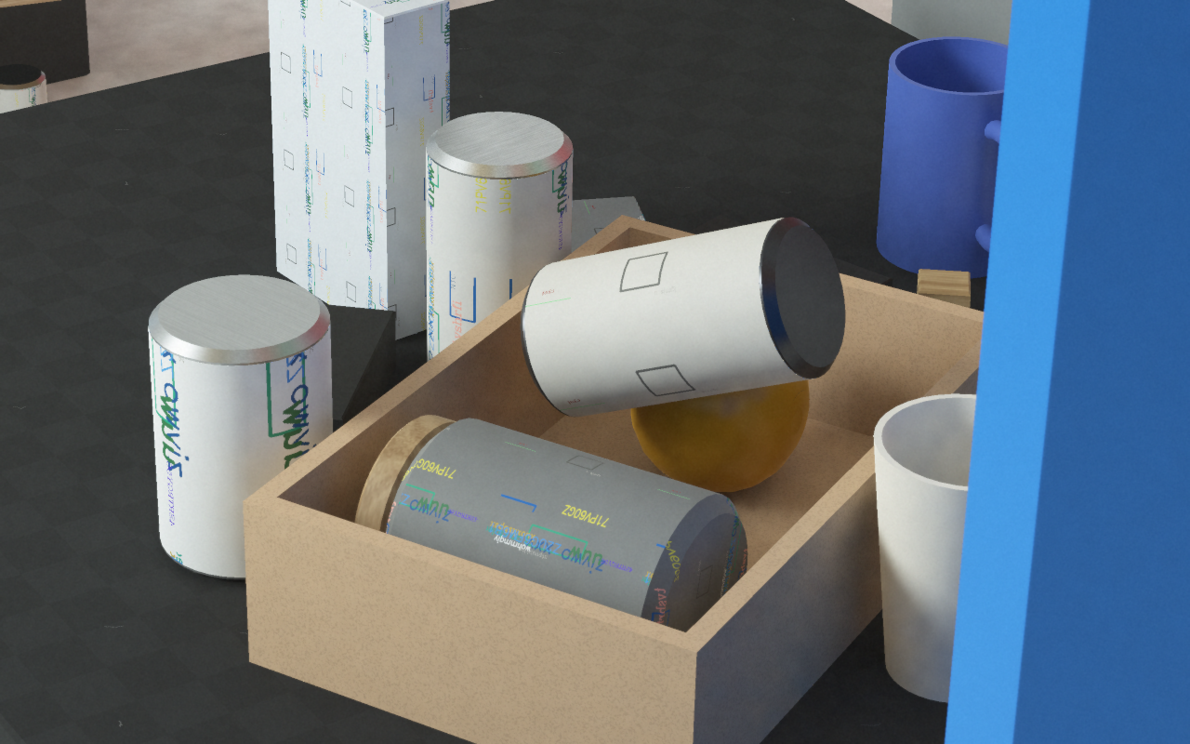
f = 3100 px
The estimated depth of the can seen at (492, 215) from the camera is 4.5 feet.
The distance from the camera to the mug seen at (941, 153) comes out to 5.0 feet.
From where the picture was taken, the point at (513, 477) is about 3.9 feet away.
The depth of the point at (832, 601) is 4.0 feet.
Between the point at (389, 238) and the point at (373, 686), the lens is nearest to the point at (373, 686).
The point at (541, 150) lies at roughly 4.5 feet from the camera.
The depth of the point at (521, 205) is 4.5 feet.
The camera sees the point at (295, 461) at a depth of 4.0 feet.
